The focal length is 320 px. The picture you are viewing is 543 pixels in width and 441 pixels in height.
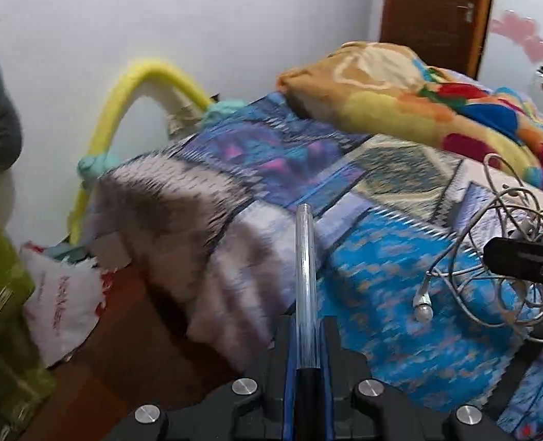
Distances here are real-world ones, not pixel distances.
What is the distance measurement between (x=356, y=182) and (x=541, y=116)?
113.1 centimetres

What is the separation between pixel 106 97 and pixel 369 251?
100.0 centimetres

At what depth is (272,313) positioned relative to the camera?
1.110ft

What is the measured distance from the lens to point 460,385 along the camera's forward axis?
264 mm

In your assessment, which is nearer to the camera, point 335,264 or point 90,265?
point 335,264

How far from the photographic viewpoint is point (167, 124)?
119.0 cm

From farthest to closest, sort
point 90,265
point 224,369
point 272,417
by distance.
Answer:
point 90,265, point 224,369, point 272,417

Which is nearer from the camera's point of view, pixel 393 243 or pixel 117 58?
pixel 393 243

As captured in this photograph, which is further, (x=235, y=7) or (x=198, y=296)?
(x=235, y=7)

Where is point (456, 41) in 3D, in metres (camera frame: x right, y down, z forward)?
(1.509, -1.583, 2.045)

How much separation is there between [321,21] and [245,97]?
0.88 metres

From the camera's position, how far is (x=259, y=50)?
4.831 ft

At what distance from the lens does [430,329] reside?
298 millimetres

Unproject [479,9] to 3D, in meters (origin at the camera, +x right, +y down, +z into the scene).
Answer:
(1.311, -1.473, 1.410)

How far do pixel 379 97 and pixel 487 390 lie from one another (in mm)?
603

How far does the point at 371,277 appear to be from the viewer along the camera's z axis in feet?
1.03

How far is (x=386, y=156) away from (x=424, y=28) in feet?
8.38

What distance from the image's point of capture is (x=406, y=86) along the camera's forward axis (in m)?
0.69

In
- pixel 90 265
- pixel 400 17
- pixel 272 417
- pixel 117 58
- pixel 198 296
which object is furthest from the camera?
pixel 400 17

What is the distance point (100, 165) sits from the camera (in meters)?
0.81

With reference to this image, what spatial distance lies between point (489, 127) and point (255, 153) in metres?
0.54

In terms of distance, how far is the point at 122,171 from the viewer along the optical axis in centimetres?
44.9

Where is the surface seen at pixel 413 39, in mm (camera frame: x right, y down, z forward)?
(1198, -1662, 2290)
